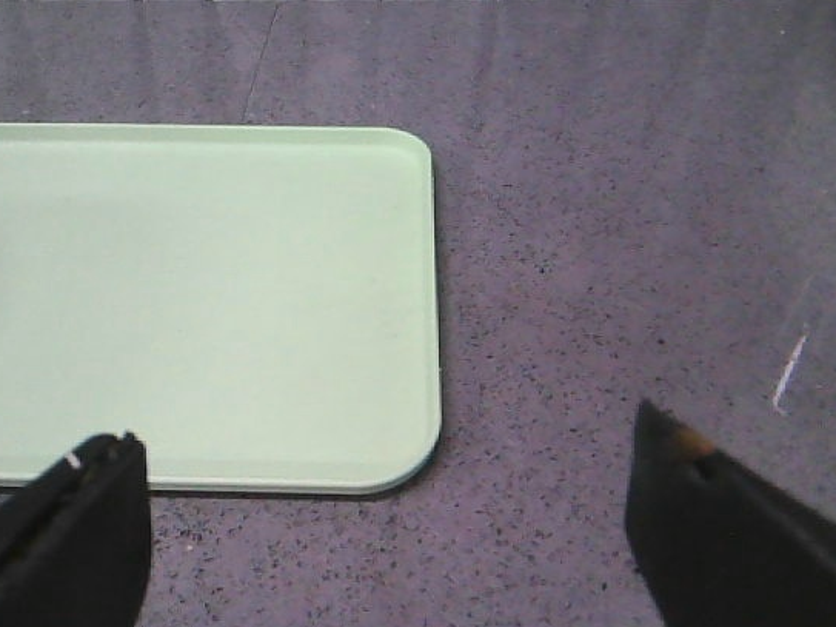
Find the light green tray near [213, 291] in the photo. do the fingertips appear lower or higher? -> lower
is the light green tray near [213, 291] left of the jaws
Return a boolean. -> true
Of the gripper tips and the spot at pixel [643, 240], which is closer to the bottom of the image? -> the gripper tips
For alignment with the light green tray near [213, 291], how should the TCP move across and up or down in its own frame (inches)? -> 3.3 in left, 2.8 in down
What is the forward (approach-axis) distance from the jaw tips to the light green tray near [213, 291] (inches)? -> 10.2 in
